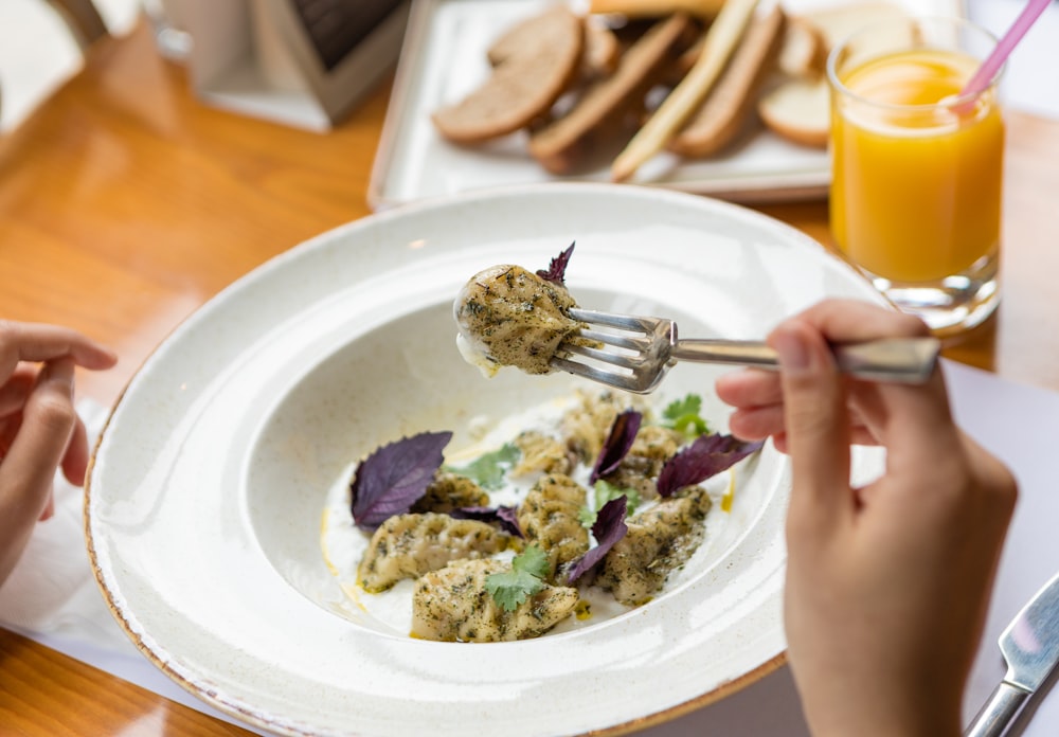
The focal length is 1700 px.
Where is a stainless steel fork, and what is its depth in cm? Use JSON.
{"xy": [665, 351], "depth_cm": 62.2}
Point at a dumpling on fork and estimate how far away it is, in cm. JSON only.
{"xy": [513, 320], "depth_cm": 66.6}
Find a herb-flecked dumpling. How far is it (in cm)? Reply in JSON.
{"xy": [478, 609], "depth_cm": 65.8}
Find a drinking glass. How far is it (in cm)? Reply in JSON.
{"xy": [919, 167], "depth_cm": 75.9}
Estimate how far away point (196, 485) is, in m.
0.712
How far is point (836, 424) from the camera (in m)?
0.507
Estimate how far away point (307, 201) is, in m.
0.966
